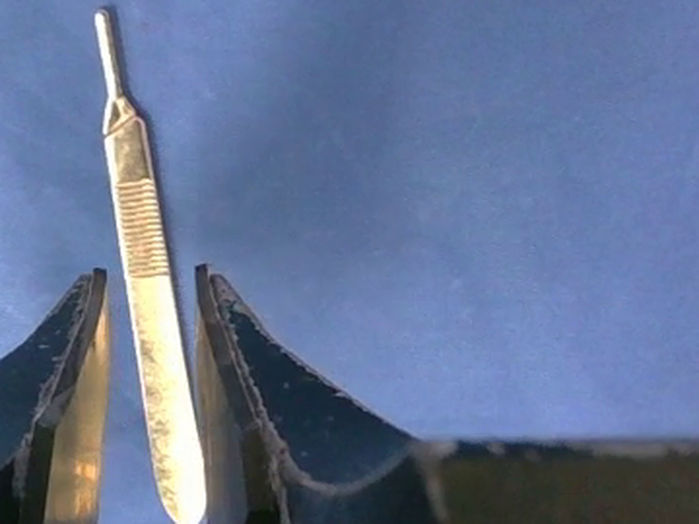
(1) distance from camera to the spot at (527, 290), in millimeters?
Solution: 180 mm, roughly.
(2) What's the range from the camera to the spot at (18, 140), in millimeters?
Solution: Approximately 152 mm.
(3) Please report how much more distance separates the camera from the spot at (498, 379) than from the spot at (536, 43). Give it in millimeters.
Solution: 32 mm farther.
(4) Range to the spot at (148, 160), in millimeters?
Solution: I'd say 157 mm.
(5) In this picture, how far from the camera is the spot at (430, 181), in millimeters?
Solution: Its depth is about 167 mm.
